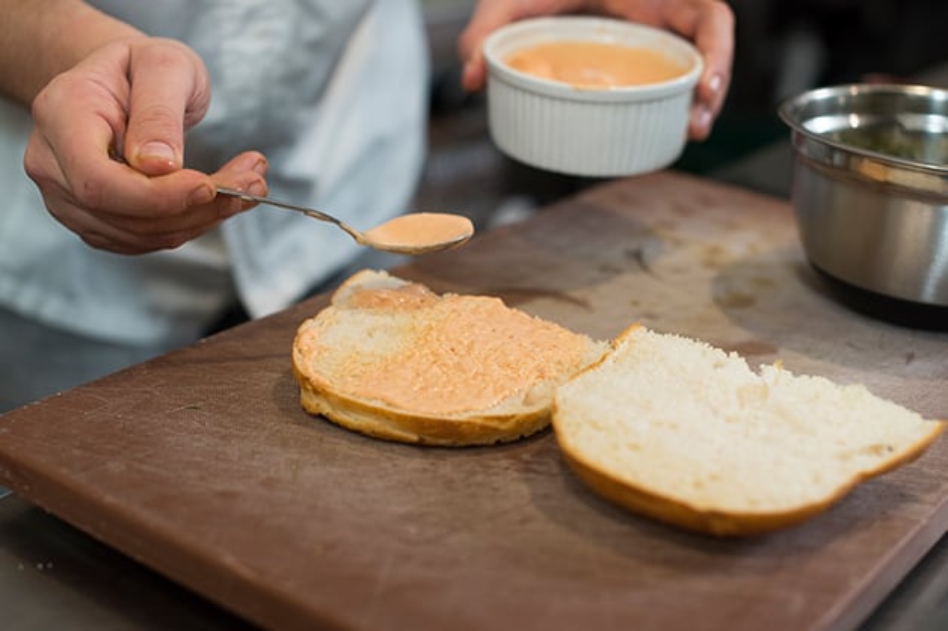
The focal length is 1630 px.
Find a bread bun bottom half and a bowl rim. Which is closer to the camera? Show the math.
Bread bun bottom half: pixel (725, 435), depth ≈ 53.2 cm
Bowl rim: pixel (583, 35), depth ≈ 72.5 cm
Compare the depths: 53.2 < 72.5
Closer to the camera: bread bun bottom half
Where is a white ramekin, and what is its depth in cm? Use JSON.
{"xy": [587, 110], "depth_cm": 66.7}
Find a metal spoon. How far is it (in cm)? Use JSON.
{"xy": [390, 231], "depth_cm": 61.2}
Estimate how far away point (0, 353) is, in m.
0.736
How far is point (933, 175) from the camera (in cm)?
60.0
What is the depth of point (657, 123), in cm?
67.6
